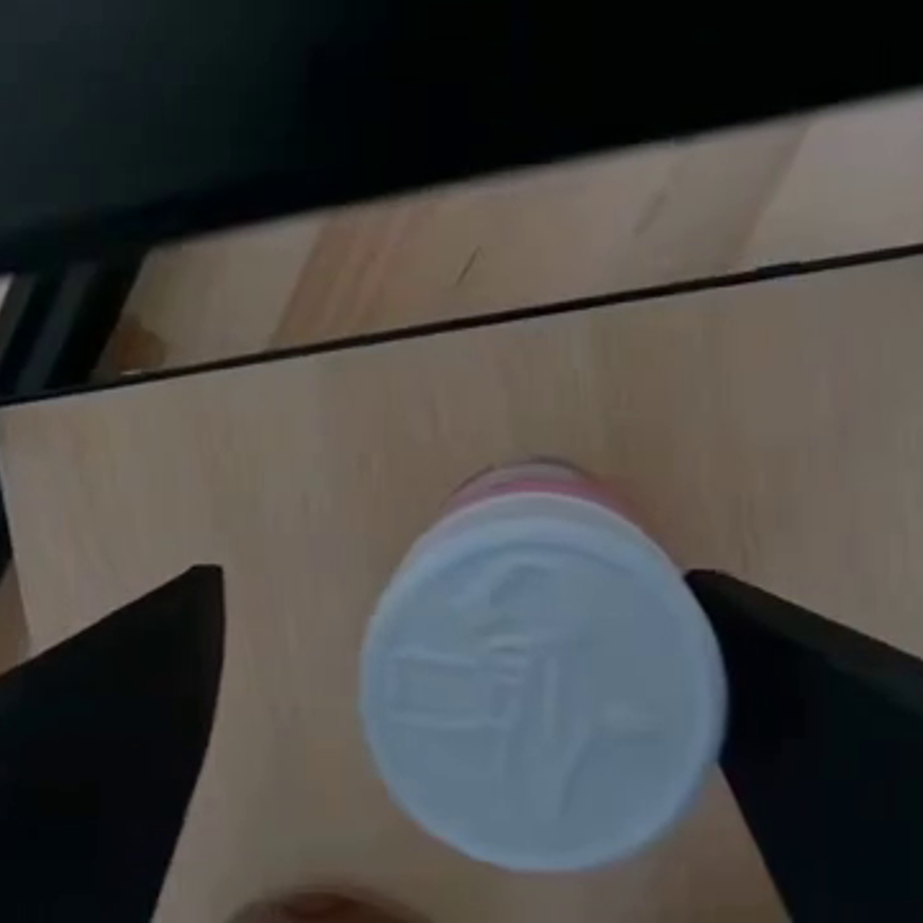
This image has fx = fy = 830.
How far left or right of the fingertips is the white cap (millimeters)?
right 6 mm
